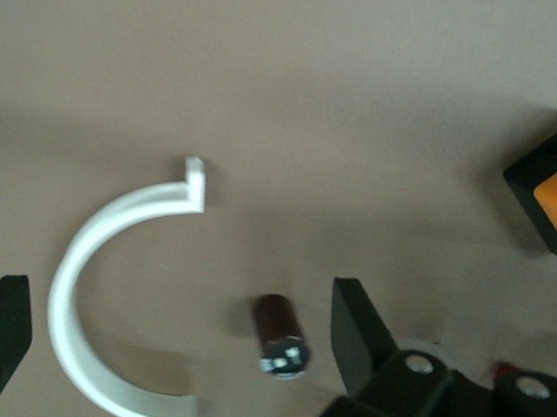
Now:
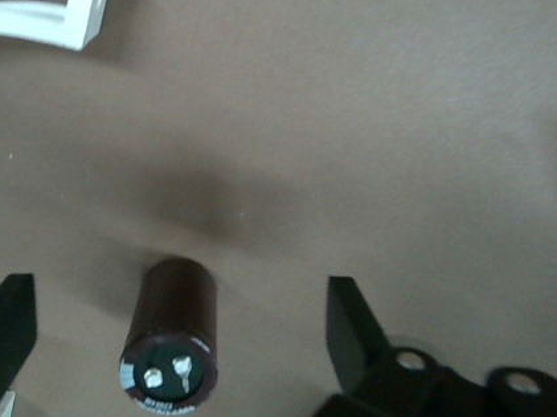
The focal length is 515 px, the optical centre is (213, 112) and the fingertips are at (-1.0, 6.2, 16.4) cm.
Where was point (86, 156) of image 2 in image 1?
[205, 257]
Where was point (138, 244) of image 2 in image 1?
[244, 294]
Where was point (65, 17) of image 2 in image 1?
[188, 197]
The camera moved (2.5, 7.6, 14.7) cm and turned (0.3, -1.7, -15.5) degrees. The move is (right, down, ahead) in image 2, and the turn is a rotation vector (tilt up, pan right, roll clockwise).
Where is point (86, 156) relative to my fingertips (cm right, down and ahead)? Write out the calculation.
Same point in image 1: (205, 257)
Lens distortion: small
With the camera's turn undone = (205, 257) rotated by (-0.3, 1.7, 15.5) degrees = (181, 254)
Disparity in y = 254 − 156 = 98 px
Pixels from centre = 254 − 112 = 142 px
Depth = (focal length × move down − pixels from centre × move ahead) / disparity = (515 × 7.6 − 142 × 14.7) / 98 = (3914 − 2087.4) / 98 = 1826.6 / 98 = 18.6 cm
Right of the camera = (x − centre x) × depth / focal length = (86 − 213) × 18.6 / 515 = -4.6 cm
Down from the camera = (y − centre y) × depth / focal length = (156 − 112) × 18.6 / 515 = 1.6 cm
From the fingertips = (right, down, depth) − fingertips = (-4.6, 1.6, 18.6) − (-1.0, 6.2, 16.4) = (-3.6, -4.6, 2.2) cm
Would the fingertips close on that exact spot? no
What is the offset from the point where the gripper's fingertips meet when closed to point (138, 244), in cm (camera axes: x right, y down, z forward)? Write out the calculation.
Same point in image 1: (244, 294)
Lens distortion: small
With the camera's turn undone = (244, 294) rotated by (-0.3, 1.7, 15.5) degrees = (209, 301)
Disparity in x = 209 − 138 = 71 px
Pixels from centre = 209 − 213 = -4 px
Depth = (focal length × move right − pixels from centre × move ahead) / disparity = (515 × 2.5 − (-4) × 14.7) / 71 = (1287.5 − (-58.8)) / 71 = 1346.3 / 71 = 19.0 cm
Right of the camera = (x − centre x) × depth / focal length = (138 − 213) × 19.0 / 515 = -2.8 cm
Down from the camera = (y − centre y) × depth / focal length = (244 − 112) × 19.0 / 515 = 4.9 cm
From the fingertips = (right, down, depth) − fingertips = (-2.8, 4.9, 19.0) − (-1.0, 6.2, 16.4) = (-1.8, -1.3, 2.6) cm
Would the fingertips close on that exact spot? no
